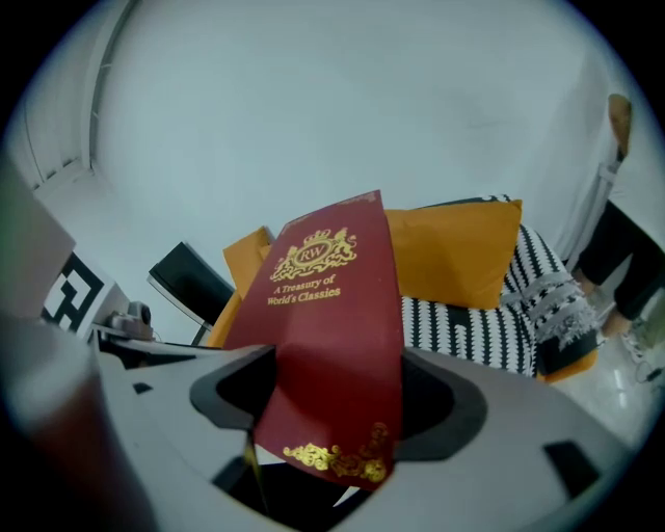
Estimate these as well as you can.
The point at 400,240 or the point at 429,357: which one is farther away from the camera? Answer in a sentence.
The more distant is the point at 400,240.
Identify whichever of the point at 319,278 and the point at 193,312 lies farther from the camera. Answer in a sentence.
It would be the point at 193,312.
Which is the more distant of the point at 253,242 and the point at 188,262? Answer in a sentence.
The more distant is the point at 188,262.
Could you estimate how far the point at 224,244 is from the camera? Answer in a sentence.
It's 986 mm away.
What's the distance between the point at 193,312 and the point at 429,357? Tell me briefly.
1629 mm or so.
